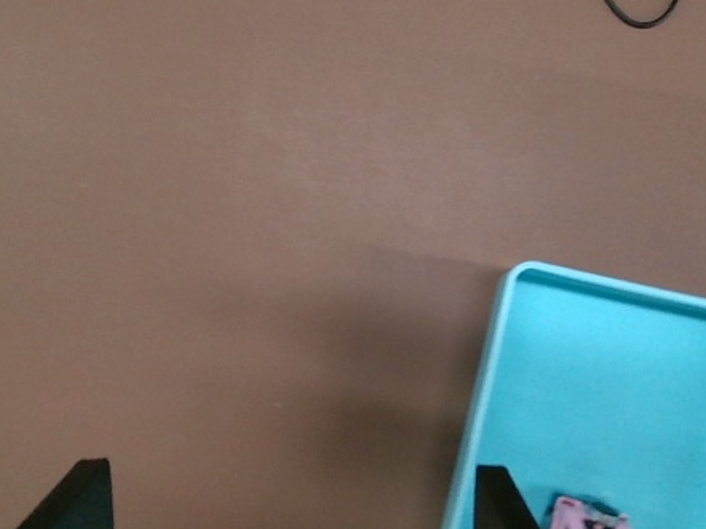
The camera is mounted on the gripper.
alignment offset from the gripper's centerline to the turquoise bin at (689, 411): right by 265mm / down by 85mm
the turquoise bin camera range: 442mm
